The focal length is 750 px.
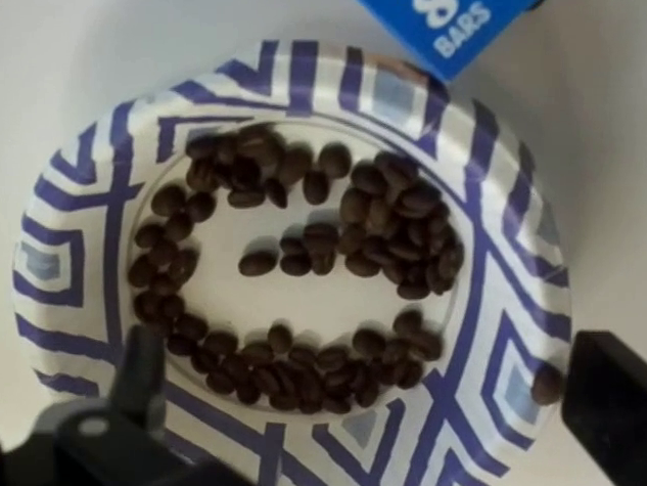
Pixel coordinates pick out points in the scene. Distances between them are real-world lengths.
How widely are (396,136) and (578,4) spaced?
54 mm

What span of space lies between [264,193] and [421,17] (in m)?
0.069

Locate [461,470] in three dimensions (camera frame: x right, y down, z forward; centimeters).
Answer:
(3.5, 5.9, 19.9)

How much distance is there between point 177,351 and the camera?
231 millimetres

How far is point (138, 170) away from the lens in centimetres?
19.4

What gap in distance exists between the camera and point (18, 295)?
0.189m

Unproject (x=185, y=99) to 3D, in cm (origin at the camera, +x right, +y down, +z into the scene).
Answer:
(-3.2, -3.3, 16.9)

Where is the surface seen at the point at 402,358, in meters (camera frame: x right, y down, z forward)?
(0.023, 0.035, 0.227)

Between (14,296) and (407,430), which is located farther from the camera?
(407,430)

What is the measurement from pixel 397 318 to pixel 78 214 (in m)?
0.098

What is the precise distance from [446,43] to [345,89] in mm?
22

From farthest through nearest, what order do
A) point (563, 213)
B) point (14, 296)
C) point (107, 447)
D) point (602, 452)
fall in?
point (563, 213) → point (14, 296) → point (602, 452) → point (107, 447)

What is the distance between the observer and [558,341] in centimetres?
18.0

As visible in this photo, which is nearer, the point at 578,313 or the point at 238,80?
the point at 238,80

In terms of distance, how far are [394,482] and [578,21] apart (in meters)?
0.129

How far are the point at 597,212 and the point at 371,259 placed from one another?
6.1cm

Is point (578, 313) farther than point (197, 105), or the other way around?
point (578, 313)

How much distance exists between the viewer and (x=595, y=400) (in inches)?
6.11

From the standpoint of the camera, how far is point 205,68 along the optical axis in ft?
0.666

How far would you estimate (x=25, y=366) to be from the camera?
244 millimetres

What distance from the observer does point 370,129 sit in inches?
7.41

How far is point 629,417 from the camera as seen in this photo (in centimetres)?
14.2

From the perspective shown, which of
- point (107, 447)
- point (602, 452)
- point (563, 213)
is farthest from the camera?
point (563, 213)
